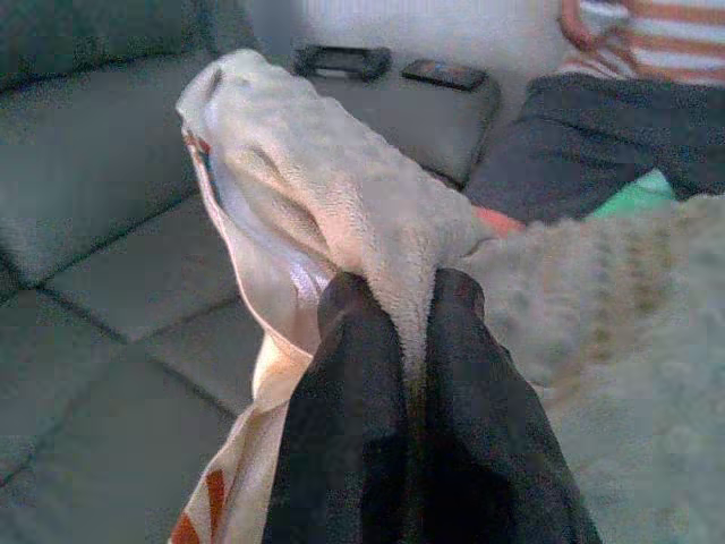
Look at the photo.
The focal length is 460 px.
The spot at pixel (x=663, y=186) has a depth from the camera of 747 millimeters.
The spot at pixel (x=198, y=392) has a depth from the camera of 556 millimeters.
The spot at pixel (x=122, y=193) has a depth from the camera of 869 millimeters.
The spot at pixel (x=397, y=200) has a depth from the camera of 110 millimeters.
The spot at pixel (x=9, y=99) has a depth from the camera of 793 millimeters.
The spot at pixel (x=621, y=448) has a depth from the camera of 82 millimeters.
